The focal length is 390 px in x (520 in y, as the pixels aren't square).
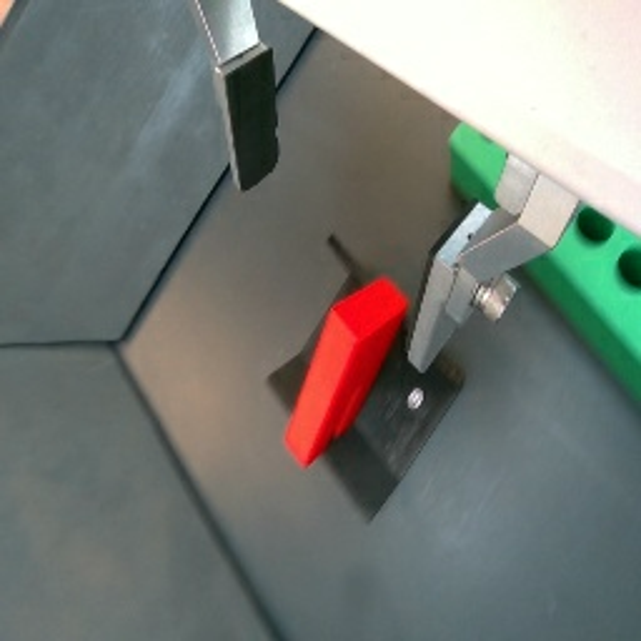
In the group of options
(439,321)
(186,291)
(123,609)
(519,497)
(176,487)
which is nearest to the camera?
(439,321)

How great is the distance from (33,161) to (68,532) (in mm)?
266

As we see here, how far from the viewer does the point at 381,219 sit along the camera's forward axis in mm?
355

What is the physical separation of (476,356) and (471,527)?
0.322 ft

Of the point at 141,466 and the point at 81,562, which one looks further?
the point at 141,466

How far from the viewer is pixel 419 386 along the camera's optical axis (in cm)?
31.7

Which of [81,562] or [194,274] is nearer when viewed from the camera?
[81,562]

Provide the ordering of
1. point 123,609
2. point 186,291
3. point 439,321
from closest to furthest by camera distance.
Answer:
point 439,321
point 123,609
point 186,291

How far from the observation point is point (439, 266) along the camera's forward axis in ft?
0.346

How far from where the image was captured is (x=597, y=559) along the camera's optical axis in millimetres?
267

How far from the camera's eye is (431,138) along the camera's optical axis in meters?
0.350

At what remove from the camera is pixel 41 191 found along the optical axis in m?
0.387

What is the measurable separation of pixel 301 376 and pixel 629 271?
24.9 cm

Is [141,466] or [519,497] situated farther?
[141,466]

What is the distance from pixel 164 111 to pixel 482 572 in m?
0.419

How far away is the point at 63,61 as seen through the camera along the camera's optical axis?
14.33 inches

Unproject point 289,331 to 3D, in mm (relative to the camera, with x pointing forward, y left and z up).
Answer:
(371, 23, -8)

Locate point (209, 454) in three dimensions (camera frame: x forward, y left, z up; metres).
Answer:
(0.382, 0.102, -0.099)

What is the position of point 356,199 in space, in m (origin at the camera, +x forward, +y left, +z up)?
(0.367, -0.041, 0.086)

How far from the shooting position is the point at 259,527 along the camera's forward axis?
354 millimetres

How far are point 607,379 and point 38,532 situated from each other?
18.12 inches

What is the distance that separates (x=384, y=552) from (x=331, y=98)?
319mm

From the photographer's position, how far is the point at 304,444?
11.03 inches
